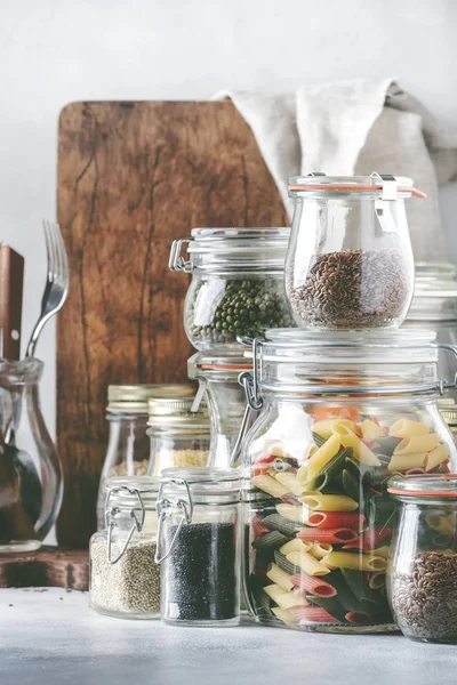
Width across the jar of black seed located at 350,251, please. 2.8 inches
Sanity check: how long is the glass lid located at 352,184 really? 3.1 inches
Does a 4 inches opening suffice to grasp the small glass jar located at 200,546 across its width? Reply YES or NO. YES
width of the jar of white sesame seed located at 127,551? 1.5 inches
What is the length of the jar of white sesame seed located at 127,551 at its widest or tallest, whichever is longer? 3.2 inches
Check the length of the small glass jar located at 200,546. 3.5 inches
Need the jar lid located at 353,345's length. 3.8 inches
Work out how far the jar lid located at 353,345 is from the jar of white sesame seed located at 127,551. 7.2 inches
